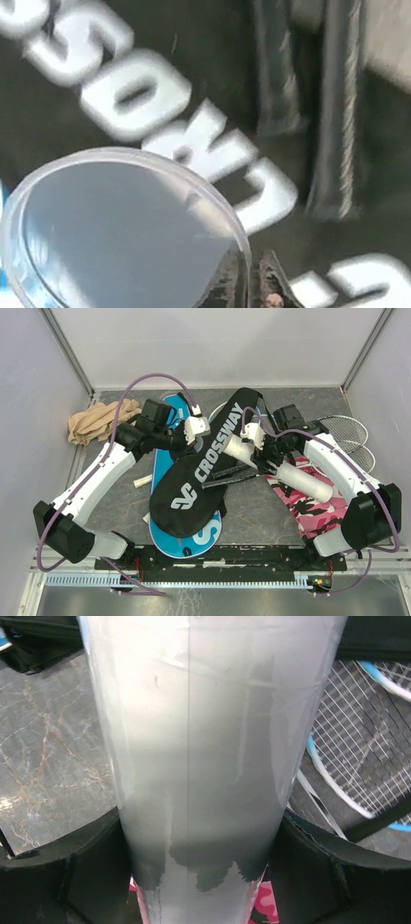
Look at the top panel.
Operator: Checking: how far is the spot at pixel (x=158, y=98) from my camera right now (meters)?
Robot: 0.347 meters
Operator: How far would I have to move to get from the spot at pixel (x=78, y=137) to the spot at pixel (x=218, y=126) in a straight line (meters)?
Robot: 0.081 meters
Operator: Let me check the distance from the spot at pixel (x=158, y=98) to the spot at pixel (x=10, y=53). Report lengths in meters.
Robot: 0.090 meters
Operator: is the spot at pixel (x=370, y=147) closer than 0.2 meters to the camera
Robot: no
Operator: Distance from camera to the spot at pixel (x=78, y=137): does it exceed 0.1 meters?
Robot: yes
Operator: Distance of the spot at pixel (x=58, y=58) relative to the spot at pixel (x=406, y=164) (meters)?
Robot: 0.208 meters
